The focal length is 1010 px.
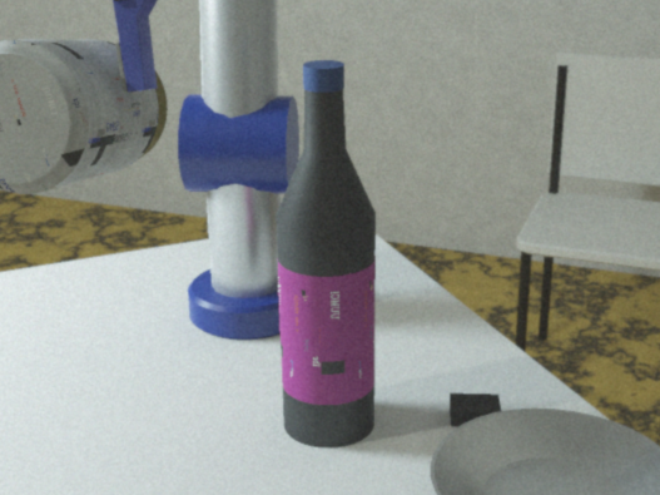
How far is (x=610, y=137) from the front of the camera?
8.930 ft

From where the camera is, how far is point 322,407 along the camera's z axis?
2.619 feet

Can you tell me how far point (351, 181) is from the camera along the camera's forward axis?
75.0 centimetres

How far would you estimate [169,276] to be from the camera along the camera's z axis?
113.0 centimetres

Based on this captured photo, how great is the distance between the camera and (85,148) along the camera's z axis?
463 mm

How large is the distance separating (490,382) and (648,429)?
180.6cm

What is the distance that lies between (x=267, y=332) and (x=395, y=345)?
0.124 m

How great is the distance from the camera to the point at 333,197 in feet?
2.435

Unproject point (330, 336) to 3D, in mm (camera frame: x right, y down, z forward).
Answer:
(0, 68, 774)

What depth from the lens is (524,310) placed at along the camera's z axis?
2568 mm

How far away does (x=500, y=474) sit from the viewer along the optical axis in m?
0.769

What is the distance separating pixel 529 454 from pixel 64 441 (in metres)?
0.373

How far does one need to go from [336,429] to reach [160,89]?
0.361 meters

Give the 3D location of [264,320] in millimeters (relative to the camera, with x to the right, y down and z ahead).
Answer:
(-63, 70, 978)

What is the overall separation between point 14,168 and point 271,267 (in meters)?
0.536

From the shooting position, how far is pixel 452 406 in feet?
2.752

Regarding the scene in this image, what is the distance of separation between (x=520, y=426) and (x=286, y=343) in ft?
0.649

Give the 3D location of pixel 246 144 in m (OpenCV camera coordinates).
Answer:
(-0.076, -0.093, 0.924)
